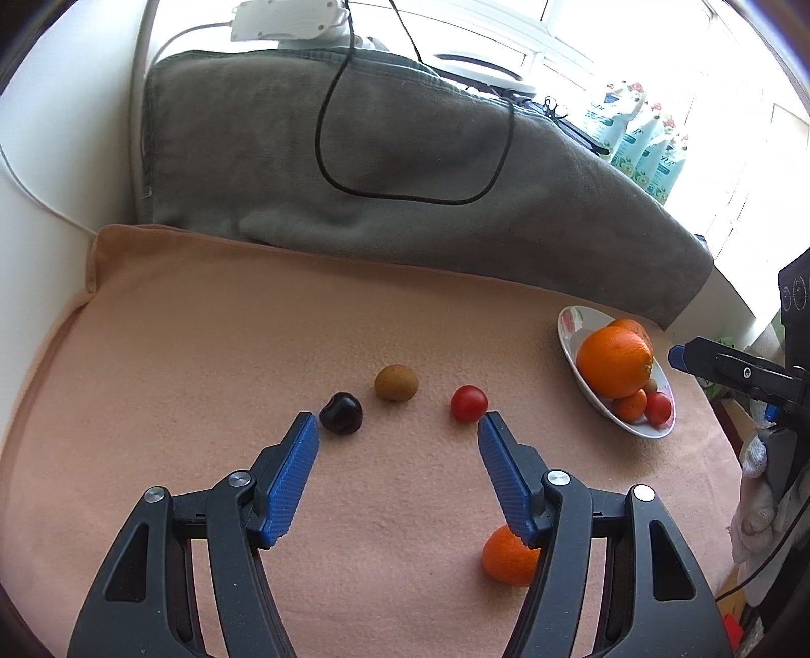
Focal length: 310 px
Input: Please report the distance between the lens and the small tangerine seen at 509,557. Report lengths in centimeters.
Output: Around 11.7 centimeters.
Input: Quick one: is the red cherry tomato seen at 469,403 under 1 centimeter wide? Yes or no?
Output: No.
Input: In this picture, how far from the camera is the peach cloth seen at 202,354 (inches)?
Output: Around 7.3 inches.
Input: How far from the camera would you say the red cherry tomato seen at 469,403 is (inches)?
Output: Around 7.8 inches.
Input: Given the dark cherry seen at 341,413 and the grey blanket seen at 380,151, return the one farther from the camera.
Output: The grey blanket.
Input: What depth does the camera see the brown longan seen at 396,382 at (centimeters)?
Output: Around 19.5 centimeters.
